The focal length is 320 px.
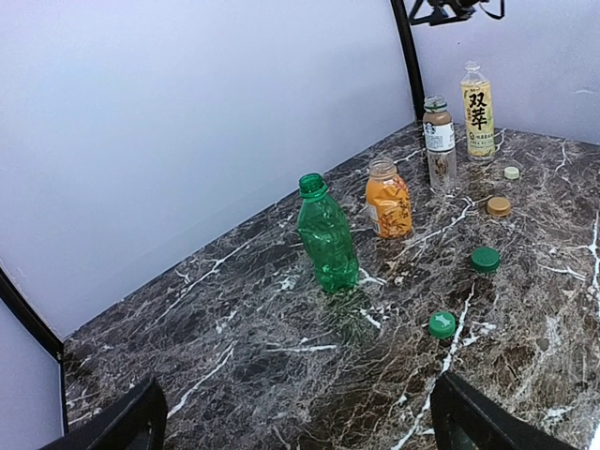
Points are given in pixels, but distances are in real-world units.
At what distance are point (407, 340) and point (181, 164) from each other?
1.662 ft

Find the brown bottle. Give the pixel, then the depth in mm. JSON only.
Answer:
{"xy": [438, 141], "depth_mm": 495}

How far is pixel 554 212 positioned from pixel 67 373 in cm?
83.6

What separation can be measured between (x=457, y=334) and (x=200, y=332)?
334 mm

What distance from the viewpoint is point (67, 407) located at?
1.143 feet

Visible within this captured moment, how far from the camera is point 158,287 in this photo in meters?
0.556

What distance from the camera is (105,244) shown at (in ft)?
1.806

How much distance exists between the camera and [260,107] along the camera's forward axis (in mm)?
664

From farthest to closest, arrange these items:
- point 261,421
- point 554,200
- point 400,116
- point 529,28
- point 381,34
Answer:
point 400,116 > point 381,34 > point 529,28 > point 554,200 > point 261,421

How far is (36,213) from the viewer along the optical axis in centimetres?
45.6

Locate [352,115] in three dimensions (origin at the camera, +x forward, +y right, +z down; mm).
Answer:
(820, 161, -295)

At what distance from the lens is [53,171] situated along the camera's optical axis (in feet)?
1.509

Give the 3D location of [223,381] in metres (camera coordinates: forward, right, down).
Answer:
(0.345, -0.081, 0.183)

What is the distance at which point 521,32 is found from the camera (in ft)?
1.878

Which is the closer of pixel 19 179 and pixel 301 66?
pixel 19 179

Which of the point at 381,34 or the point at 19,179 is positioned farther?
the point at 381,34

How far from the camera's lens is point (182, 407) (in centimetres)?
32.3

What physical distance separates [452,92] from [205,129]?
0.757 m

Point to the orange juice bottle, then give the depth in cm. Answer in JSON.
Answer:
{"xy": [388, 199], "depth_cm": 44.0}

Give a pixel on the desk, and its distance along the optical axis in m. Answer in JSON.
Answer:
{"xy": [281, 375], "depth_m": 0.332}
